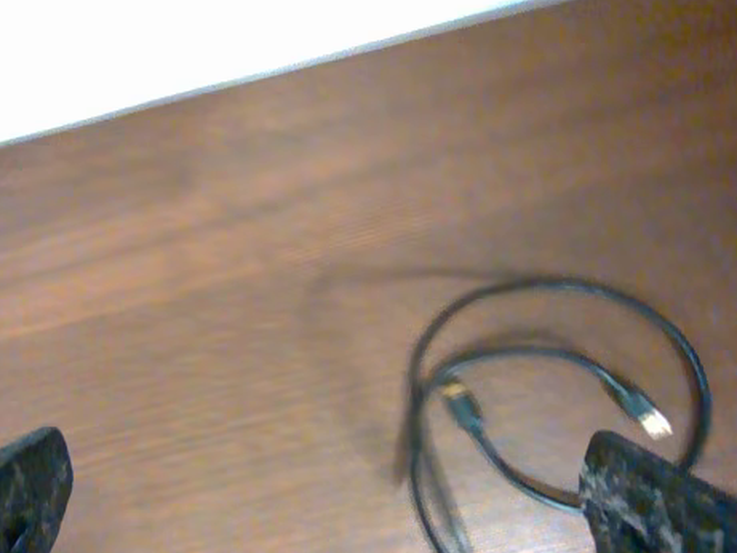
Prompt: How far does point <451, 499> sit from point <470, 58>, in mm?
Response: around 287 millimeters

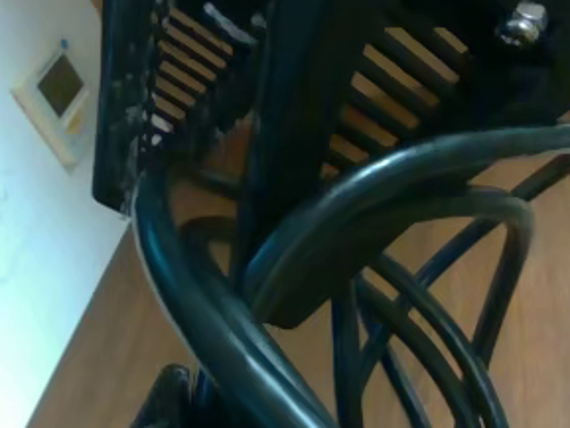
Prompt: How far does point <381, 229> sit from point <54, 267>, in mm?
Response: around 704 millimeters

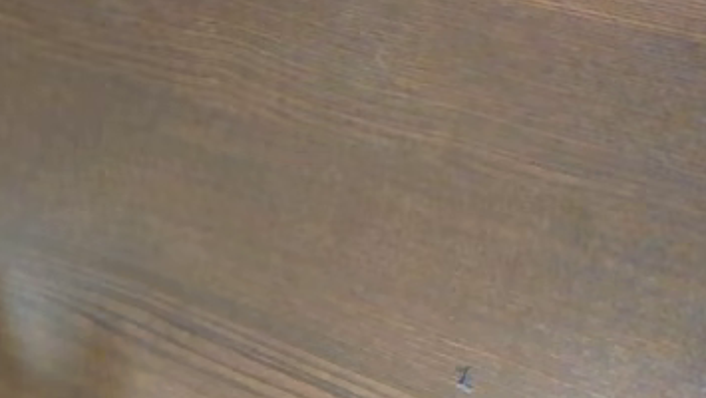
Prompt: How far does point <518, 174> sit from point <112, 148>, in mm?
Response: around 261 millimeters

